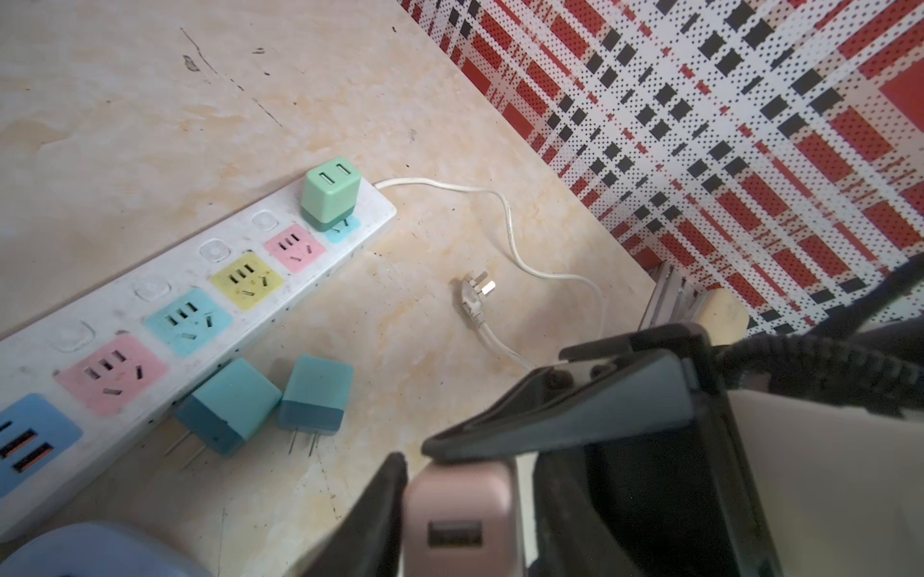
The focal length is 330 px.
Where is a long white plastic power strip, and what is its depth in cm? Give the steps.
Position in the image: (107, 313)
Endpoints: (116, 279), (202, 380)
Apparent size = √((202 − 116)² + (380 − 279)²) = 133 px
Physical size ≈ 8.1 cm
Distance from the camera = focal length × physical size ÷ apparent size = 330 × 8.1 ÷ 133 = 20.1 cm
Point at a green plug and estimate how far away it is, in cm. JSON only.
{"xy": [332, 181], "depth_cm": 25.3}
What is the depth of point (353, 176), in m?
0.264
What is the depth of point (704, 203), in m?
0.513
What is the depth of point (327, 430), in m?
0.224
